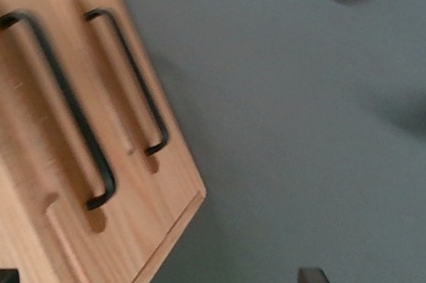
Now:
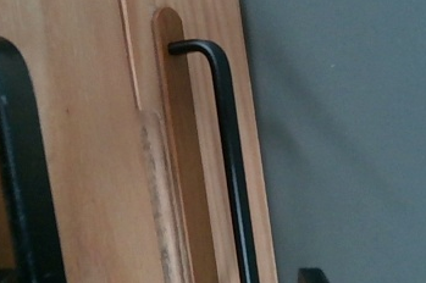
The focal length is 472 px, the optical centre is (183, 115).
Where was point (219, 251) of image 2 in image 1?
[142, 120]
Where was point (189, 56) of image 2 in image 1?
[97, 19]
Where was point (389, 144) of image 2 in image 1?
[223, 46]
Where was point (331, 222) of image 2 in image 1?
[206, 102]
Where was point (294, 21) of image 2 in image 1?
out of view
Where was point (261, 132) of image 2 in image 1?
[152, 62]
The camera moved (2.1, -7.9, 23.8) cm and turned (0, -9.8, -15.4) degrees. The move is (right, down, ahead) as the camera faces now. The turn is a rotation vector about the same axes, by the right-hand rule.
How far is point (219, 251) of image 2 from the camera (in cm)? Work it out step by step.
Same point in image 1: (142, 120)
Lens distortion: small
Without the rotation = (142, 120) rotated by (0, 9.8, 15.4) degrees = (222, 120)
Shift in y = 120 − 251 = -131 px
Pixels from centre = 120 − 115 = 5 px
Depth = (focal length × move down − pixels from centre × move ahead) / shift = (472 × (-7.9) − 5 × 23.8) / (-131) = (-3728.8 − 119) / (-131) = -3847.8 / (-131) = 29.4 cm
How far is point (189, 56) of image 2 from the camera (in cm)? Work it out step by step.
Same point in image 1: (97, 19)
Lens distortion: small
Without the rotation = (97, 19) rotated by (0, 9.8, 15.4) degrees = (206, 12)
Shift in y = 12 − 56 = -44 px
Pixels from centre = 12 − 115 = -103 px
Depth = (focal length × move down − pixels from centre × move ahead) / shift = (472 × (-7.9) − (-103) × 23.8) / (-44) = (-3728.8 − (-2451.4)) / (-44) = -1277.4 / (-44) = 29.0 cm
